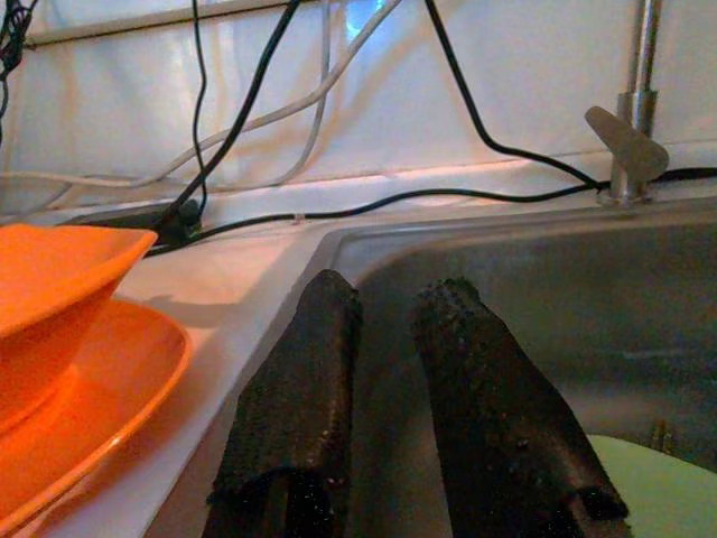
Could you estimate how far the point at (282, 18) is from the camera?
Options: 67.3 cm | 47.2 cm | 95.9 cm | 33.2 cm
33.2 cm
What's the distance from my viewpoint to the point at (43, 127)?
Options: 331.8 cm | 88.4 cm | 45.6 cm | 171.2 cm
45.6 cm
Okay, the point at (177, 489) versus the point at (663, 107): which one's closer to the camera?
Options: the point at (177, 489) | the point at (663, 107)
the point at (177, 489)
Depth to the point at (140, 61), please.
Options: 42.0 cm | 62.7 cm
42.0 cm
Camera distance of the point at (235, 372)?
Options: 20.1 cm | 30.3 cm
20.1 cm
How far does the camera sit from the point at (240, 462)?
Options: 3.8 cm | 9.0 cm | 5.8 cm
5.8 cm
